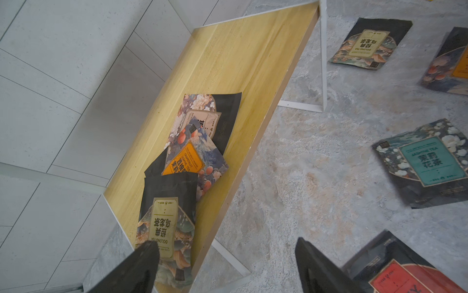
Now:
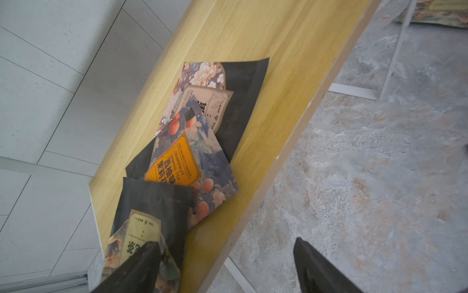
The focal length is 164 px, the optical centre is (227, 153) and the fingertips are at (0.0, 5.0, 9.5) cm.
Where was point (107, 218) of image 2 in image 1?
[128, 213]
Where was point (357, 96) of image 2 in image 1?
[308, 113]
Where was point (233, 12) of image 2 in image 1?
[216, 60]
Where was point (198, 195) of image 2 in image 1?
[203, 178]
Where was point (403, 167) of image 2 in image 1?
[337, 162]
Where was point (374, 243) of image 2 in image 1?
[321, 217]
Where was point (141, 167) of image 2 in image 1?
[158, 168]
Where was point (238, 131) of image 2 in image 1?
[227, 136]
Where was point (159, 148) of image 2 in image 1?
[171, 153]
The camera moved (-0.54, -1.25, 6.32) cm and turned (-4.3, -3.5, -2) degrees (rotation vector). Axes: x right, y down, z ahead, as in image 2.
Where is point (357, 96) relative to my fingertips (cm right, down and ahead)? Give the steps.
Same point in image 1: (308, 113)
Lens distortion: small
Without the rotation = (308, 113) rotated by (4.3, 3.5, 2) degrees = (324, 101)
Shift in x = 324 - 357 = -33 px
Pixels from centre = 324 - 227 = 97 px
Depth = (focal length * move right - pixels from centre * move ahead) / shift = (164 * (-0.54) - 97 * 6.32) / (-33) = (-88.56 - 613.04) / (-33) = -701.6 / (-33) = 21.3 cm
Right of the camera: about 17.0 cm
Down from the camera: about -7.0 cm
Offset = (right, down, depth) - fingertips = (17.0, -7.0, 21.3) - (0.0, 5.0, 9.5) = (17.0, -12.0, 11.8) cm
Between the fingers? no
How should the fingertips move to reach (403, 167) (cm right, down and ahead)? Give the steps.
Same point in image 1: (337, 162)
Lens distortion: small
Without the rotation = (337, 162) rotated by (4.3, 3.5, 2) degrees = (352, 154)
Shift in x = 352 - 403 = -51 px
Pixels from centre = 352 - 227 = 125 px
Depth = (focal length * move right - pixels from centre * move ahead) / shift = (164 * (-0.54) - 125 * 6.32) / (-51) = (-88.56 - 790) / (-51) = -878.56 / (-51) = 17.2 cm
Right of the camera: about 18.5 cm
Down from the camera: about 1.3 cm
Offset = (right, down, depth) - fingertips = (18.5, 1.3, 17.2) - (0.0, 5.0, 9.5) = (18.5, -3.7, 7.7) cm
Between the fingers? no
